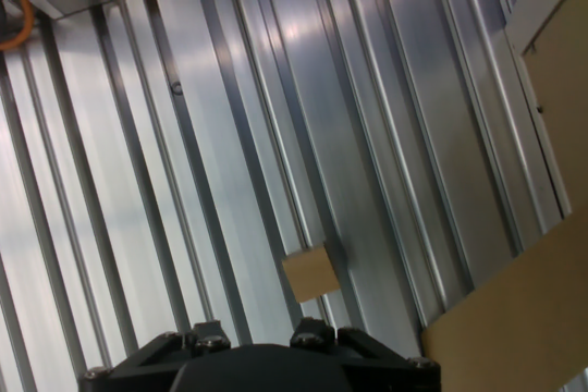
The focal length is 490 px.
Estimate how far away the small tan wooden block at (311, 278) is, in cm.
33.0
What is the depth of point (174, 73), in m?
0.358
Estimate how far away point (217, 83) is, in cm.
35.4
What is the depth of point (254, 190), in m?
0.351
